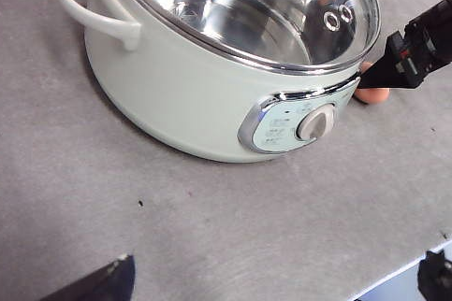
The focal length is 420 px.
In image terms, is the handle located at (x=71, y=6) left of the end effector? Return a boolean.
True
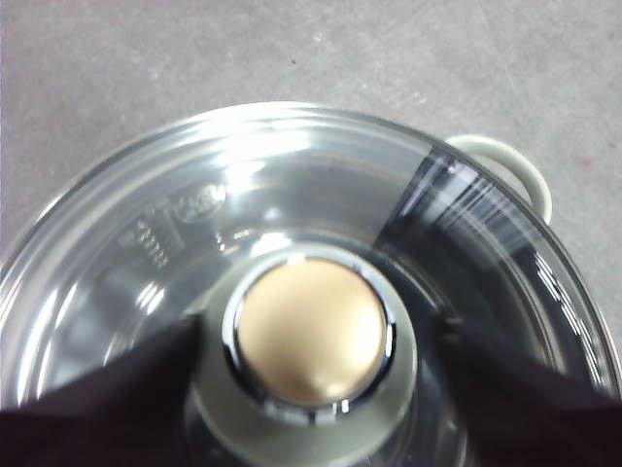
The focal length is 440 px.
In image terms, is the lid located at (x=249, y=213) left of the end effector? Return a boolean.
True
